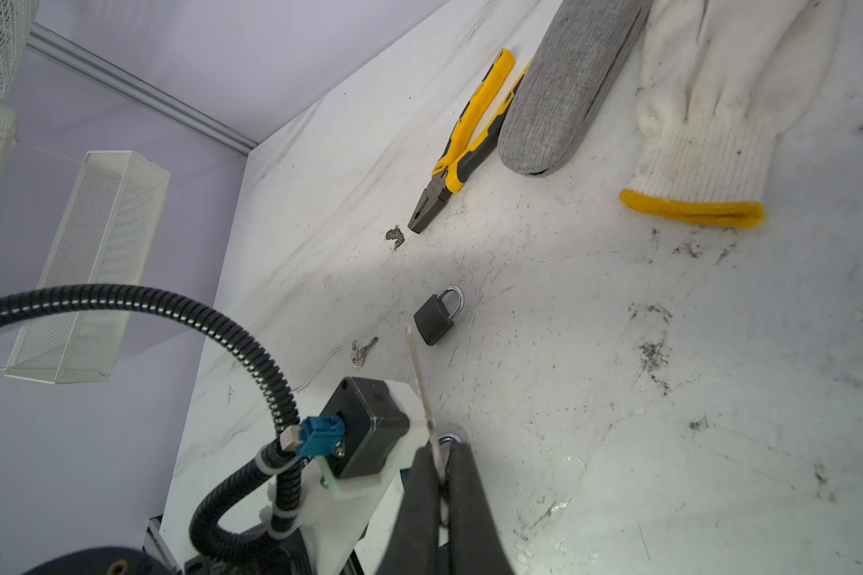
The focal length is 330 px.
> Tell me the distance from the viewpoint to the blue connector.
around 136 mm
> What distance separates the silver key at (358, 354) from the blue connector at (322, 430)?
around 218 mm
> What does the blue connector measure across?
around 17 mm
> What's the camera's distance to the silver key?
around 350 mm
